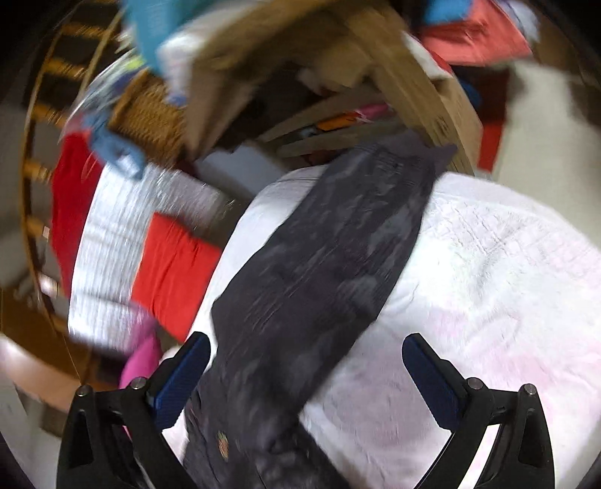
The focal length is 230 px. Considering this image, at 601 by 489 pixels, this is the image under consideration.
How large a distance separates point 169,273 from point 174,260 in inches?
2.23

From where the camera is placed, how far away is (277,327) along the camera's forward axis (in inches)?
7.78

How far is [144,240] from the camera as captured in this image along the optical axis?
79.4 centimetres

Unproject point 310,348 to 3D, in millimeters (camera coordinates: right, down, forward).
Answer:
(5, 68, 177)

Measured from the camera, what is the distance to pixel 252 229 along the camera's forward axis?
55.3 centimetres

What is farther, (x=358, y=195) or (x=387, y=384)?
(x=358, y=195)

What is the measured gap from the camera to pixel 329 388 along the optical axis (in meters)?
0.223

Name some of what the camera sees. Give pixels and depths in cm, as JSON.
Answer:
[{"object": "cuff", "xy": [405, 158], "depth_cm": 19.5}]

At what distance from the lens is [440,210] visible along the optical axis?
0.673 feet

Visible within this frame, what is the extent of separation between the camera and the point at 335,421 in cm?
19.8

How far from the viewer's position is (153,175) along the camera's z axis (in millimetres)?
706

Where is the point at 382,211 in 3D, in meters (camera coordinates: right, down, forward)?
(0.069, -0.045, 0.191)

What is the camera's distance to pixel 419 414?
0.144m

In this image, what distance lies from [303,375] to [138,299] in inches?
38.29

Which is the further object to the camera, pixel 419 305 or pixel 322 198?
pixel 322 198

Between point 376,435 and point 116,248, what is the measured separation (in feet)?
3.480

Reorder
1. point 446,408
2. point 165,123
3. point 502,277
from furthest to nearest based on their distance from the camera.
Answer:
point 165,123 > point 502,277 > point 446,408

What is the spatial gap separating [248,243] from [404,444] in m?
0.492
